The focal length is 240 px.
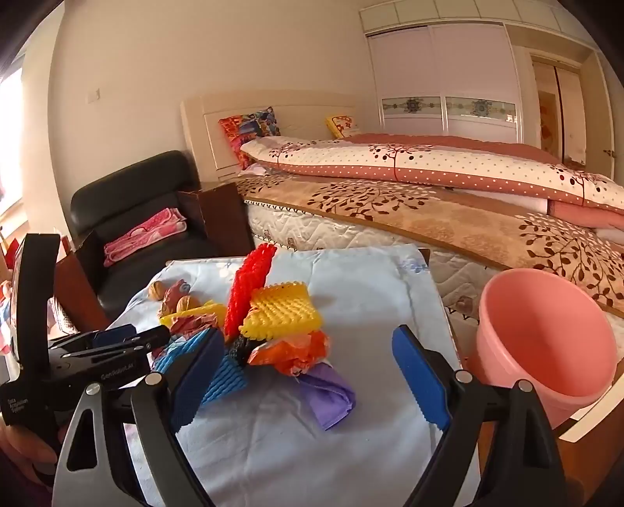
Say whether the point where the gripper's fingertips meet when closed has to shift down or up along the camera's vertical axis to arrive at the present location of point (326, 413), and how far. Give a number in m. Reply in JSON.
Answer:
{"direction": "down", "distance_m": 0.082}

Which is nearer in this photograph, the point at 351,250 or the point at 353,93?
the point at 351,250

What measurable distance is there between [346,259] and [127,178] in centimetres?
132.8

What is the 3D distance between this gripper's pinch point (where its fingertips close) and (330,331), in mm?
142

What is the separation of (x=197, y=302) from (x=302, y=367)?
20.4 centimetres

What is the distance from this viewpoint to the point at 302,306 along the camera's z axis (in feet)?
0.596

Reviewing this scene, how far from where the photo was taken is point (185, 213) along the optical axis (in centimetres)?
109.0

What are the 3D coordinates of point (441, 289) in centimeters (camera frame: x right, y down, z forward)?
(30.4, 5.7, 49.6)

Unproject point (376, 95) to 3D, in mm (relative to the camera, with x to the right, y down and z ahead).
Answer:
(805, -2058, 2312)

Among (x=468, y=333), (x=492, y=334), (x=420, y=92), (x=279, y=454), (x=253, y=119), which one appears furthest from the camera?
(x=420, y=92)

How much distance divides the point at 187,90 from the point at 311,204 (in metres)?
1.311

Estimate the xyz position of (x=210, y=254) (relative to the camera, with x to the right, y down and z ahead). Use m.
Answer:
(-0.405, -0.043, 0.912)

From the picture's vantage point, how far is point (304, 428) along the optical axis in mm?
166

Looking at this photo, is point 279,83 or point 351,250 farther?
point 279,83

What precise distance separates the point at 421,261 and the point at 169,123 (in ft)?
5.196

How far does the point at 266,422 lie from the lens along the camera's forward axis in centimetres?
17.3

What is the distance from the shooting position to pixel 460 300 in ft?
1.529

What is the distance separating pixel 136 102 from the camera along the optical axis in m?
0.912

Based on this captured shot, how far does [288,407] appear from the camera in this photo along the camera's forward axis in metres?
0.186

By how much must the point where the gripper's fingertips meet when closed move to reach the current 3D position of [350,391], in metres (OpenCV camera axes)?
(0.031, 0.066, 0.044)

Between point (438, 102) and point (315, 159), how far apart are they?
6.893 ft

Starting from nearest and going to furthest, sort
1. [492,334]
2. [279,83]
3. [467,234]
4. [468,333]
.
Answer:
[492,334], [467,234], [468,333], [279,83]

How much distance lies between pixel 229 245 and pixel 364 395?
92.0 centimetres

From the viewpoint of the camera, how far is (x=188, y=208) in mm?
1011

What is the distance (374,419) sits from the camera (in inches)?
6.43

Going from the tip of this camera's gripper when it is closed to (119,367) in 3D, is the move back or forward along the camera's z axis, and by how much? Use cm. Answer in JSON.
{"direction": "back", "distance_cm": 2.6}

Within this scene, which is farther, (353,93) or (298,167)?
(353,93)
